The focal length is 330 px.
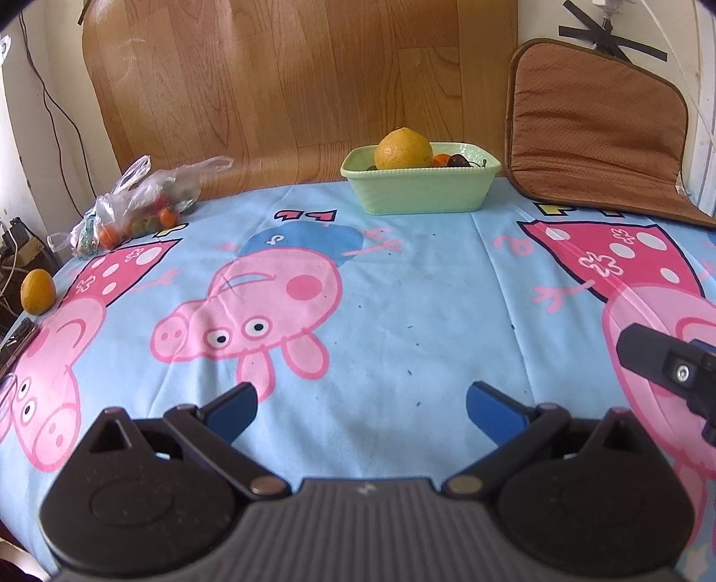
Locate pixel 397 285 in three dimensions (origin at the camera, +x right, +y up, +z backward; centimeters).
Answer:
(2.3, 1.7, -24.6)

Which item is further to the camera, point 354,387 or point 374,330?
point 374,330

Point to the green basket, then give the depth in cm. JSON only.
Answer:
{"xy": [420, 190], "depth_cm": 31.5}

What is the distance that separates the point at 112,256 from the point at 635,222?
704mm

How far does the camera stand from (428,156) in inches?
12.98

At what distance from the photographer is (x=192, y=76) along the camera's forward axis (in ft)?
1.307

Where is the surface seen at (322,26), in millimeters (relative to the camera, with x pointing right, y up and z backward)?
(-61, 394, -339)

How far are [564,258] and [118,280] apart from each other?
1.563ft

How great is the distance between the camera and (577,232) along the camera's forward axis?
284mm

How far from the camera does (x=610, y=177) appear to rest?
39.2 cm

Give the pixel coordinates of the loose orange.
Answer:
(38, 291)

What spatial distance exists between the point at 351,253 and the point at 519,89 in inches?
14.42

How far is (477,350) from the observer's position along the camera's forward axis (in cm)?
19.0

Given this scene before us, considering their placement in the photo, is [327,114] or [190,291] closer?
[190,291]

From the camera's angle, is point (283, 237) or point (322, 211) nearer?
point (283, 237)

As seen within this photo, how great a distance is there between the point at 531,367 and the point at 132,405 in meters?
0.260

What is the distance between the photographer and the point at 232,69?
15.42 inches

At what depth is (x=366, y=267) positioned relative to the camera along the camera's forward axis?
270mm

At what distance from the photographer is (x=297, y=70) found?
0.392 m
